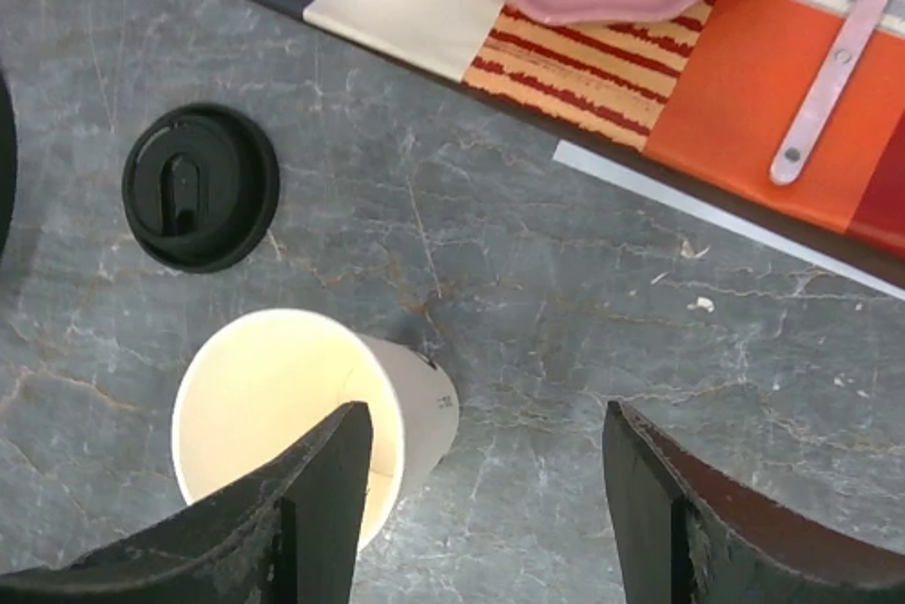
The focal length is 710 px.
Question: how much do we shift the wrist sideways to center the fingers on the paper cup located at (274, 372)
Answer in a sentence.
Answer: With respect to the gripper tips, the lateral displacement of the paper cup located at (274, 372) is 8.2 cm left.

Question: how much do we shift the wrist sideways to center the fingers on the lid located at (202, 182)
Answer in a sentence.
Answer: With respect to the gripper tips, the lateral displacement of the lid located at (202, 182) is 14.5 cm left.

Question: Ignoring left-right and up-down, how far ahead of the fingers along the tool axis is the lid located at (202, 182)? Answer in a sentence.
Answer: Looking down the gripper's axis, the fingertips are behind the lid located at (202, 182) by 20.5 cm.

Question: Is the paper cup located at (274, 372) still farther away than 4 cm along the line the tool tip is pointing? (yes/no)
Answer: yes

